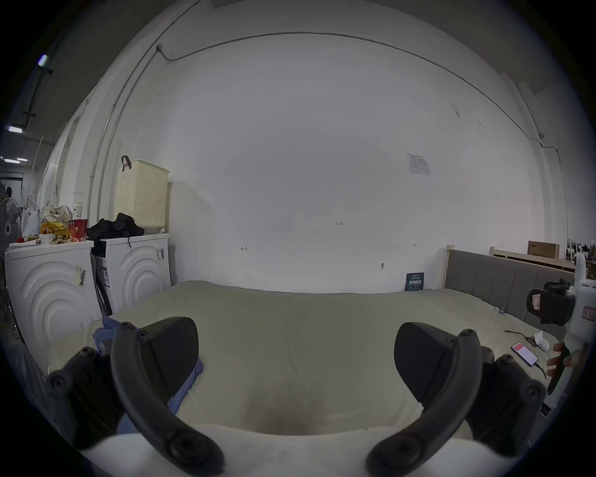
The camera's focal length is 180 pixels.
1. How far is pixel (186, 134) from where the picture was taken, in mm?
Close to 1151 mm.
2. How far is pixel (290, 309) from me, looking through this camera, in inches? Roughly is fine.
It's about 34 in away.
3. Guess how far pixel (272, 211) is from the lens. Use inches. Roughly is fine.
Approximately 46 in.
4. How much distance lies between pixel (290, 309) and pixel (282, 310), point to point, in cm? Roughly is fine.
My estimate is 4 cm.
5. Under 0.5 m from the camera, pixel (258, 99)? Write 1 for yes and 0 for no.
0
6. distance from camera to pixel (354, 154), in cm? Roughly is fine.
Close to 112 cm.
